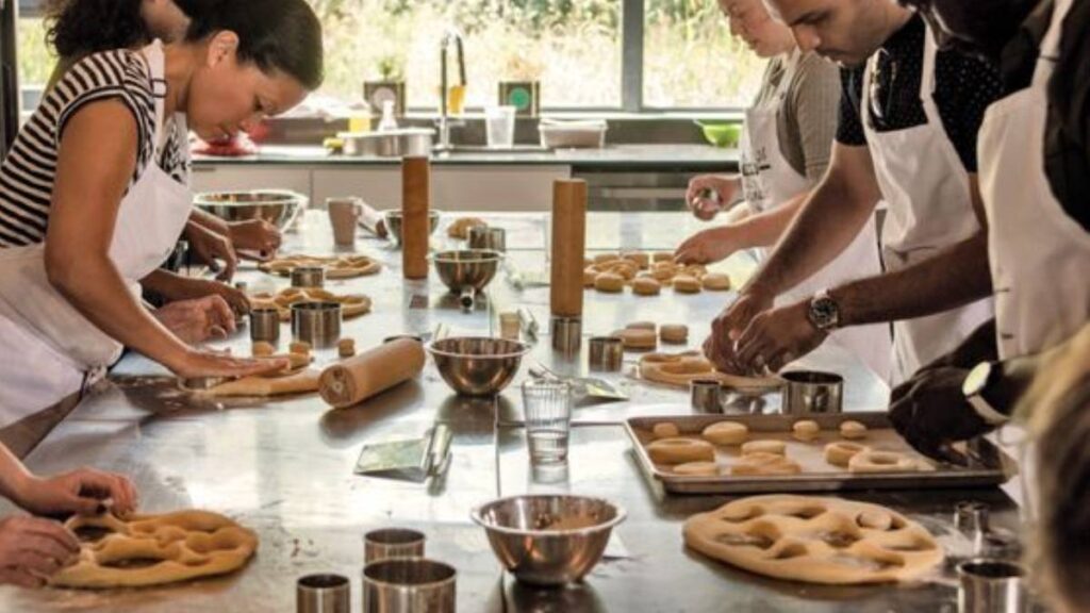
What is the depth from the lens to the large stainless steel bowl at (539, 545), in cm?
191.9
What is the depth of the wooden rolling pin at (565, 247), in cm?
366.4
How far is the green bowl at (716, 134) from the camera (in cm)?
707.4
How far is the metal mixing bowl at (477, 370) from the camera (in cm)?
295.7
